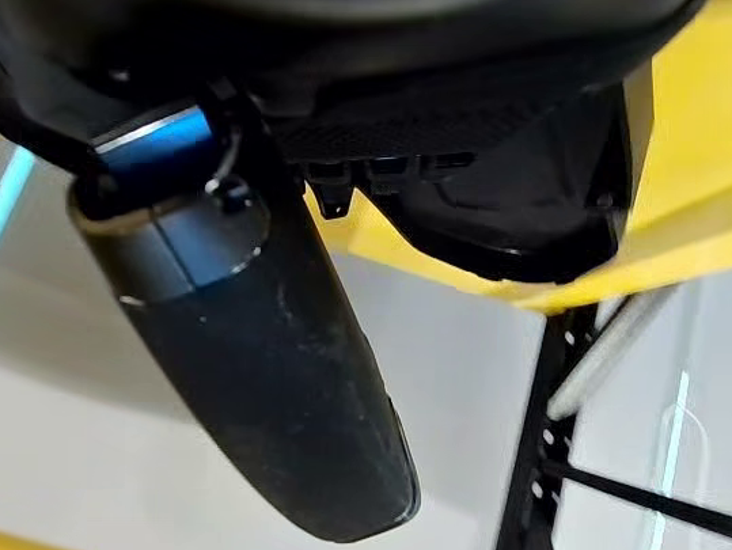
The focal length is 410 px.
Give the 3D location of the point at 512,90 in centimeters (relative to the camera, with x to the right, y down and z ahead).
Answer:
(1.7, -2.2, 5.1)

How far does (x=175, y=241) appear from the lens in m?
0.04

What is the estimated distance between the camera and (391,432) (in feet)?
0.23

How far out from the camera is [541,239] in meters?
0.25

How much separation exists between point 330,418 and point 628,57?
0.194 ft

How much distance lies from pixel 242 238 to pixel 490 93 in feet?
0.11

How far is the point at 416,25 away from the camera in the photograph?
42 mm

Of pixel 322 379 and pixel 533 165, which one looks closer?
pixel 322 379

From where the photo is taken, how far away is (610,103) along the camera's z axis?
0.15 metres

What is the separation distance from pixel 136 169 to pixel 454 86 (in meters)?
0.04

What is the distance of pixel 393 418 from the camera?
0.239ft

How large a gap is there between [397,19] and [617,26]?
22 mm

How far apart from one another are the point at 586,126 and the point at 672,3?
0.13 m

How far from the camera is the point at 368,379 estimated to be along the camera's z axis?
0.07 m

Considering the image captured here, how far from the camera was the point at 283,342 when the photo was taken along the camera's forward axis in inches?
2.13

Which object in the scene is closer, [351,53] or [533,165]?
[351,53]

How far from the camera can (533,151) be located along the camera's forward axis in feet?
0.60

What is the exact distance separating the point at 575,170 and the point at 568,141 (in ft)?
0.06

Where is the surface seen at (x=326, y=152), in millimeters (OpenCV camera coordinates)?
(-6, -19, 66)

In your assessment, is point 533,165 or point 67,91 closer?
point 67,91

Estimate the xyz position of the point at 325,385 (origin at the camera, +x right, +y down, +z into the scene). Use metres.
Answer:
(-0.006, 0.017, 0.060)
